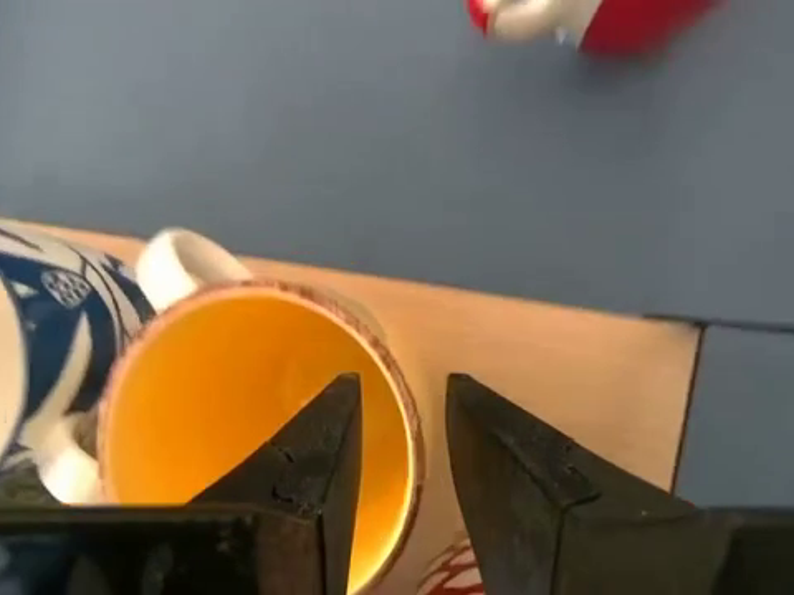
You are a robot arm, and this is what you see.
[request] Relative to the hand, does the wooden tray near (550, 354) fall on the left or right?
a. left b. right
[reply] b.
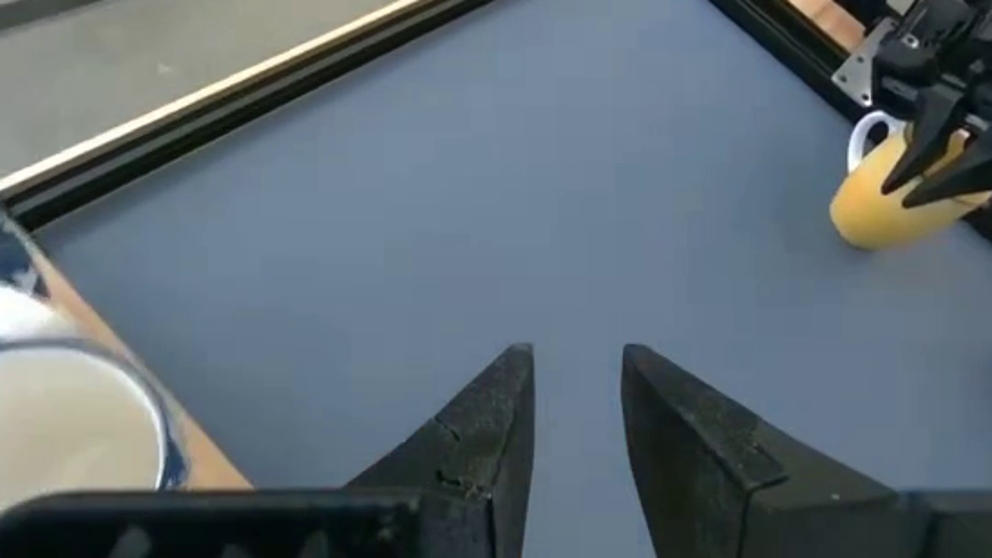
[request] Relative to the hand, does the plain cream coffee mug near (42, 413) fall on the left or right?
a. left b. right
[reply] a.
